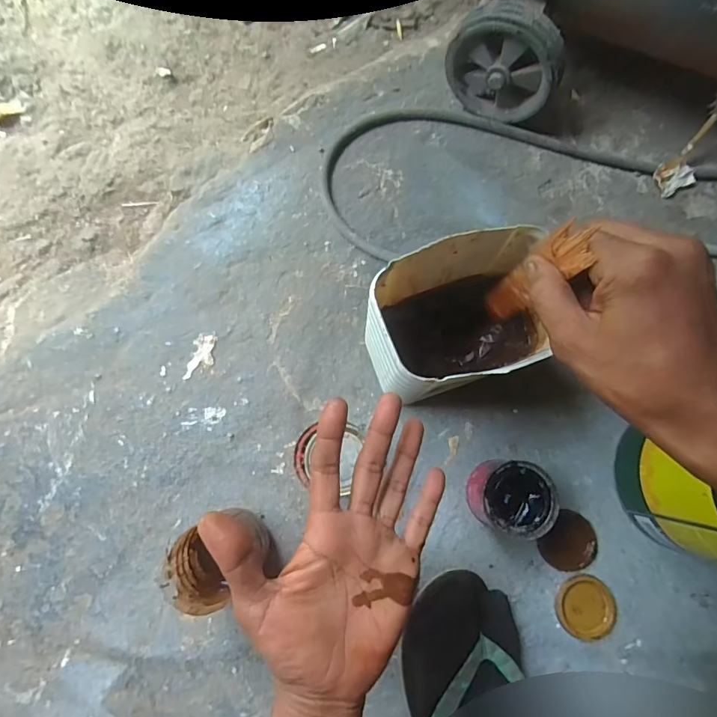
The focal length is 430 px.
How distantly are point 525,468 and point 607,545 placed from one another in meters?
0.155

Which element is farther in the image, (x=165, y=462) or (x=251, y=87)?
(x=251, y=87)

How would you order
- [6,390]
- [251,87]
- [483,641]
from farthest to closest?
1. [251,87]
2. [6,390]
3. [483,641]

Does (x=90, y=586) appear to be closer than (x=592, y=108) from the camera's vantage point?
Yes

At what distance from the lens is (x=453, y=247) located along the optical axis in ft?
1.227

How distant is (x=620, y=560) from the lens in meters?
0.464

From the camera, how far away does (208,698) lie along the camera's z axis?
17.48 inches

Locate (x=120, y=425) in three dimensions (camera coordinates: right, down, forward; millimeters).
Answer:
(-274, 77, 508)

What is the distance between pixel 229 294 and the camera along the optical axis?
539 mm

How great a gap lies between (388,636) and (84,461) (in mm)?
403

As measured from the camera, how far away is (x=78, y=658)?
0.459 metres

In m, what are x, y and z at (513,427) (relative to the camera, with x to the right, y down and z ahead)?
(0.183, 0.082, 0.500)

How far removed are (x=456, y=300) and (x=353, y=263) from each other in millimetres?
137

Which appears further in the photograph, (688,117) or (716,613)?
(688,117)

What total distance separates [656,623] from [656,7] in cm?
62.8

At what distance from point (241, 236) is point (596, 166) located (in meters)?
0.481

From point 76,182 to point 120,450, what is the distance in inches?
18.21

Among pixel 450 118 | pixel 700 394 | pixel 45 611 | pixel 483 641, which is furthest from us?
pixel 450 118

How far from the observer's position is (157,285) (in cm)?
54.9

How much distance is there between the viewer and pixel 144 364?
524 millimetres

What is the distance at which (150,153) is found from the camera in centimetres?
69.9

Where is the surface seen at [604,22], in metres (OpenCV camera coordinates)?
(0.256, -0.350, 0.438)

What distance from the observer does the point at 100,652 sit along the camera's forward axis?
0.458 m
